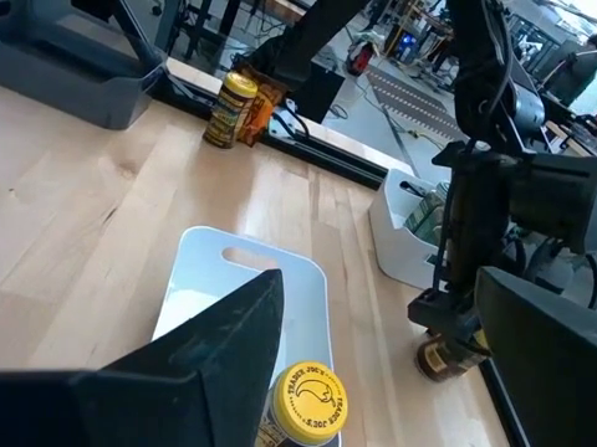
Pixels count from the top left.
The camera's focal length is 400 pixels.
how far do I still have to push forward to be even with the yellow-lidded jar at (x=305, y=416)

approximately 8.8 cm

I'm aiming for the yellow-lidded jar at (x=305, y=416): left or right from here?

left

Up or down relative to the camera picture to get the arm pointing at the yellow-lidded jar at (x=305, y=416)?

down

